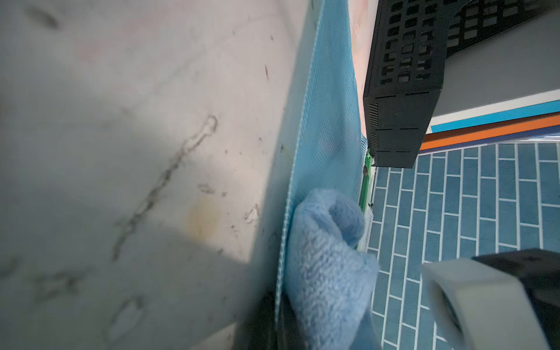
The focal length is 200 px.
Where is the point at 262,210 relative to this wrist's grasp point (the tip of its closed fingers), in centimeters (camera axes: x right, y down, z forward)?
(-0.5, -4.1, -1.0)

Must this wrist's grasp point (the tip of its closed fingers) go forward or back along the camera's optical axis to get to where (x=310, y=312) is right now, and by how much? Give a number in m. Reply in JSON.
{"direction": "back", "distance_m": 0.025}

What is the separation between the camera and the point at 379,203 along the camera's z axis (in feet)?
2.366

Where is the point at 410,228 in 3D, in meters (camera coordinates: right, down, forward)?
(0.458, 0.129, 0.658)

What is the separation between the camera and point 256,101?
7.3 centimetres

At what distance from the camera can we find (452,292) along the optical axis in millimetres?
76

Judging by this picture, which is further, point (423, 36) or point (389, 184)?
point (389, 184)

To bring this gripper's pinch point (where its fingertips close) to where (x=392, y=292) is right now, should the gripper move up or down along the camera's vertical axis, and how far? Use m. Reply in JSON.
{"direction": "down", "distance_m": 0.270}

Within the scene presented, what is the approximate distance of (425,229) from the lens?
0.638 metres

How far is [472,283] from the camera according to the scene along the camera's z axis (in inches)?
2.98

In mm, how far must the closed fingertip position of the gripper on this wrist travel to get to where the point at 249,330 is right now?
16

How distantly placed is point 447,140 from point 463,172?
0.406m

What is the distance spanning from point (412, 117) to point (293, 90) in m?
0.288

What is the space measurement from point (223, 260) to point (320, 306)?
0.038 m

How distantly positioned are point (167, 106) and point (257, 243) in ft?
0.192

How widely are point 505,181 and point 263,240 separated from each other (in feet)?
2.768

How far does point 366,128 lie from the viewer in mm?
349

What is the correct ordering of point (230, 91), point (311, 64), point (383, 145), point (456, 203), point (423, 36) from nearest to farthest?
point (230, 91)
point (311, 64)
point (423, 36)
point (383, 145)
point (456, 203)

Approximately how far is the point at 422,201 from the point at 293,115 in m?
0.752

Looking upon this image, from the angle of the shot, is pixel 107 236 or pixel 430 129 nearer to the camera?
pixel 107 236

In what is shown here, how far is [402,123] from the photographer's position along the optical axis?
1.025ft

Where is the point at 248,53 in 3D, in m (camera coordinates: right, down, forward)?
(-0.009, -0.043, 0.067)

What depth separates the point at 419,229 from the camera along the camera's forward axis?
2.116ft

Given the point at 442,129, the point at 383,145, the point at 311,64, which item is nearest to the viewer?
the point at 311,64

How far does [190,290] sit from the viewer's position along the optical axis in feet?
0.188

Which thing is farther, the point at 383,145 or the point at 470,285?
the point at 383,145

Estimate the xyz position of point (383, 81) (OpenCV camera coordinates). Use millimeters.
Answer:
(155, -140, 276)
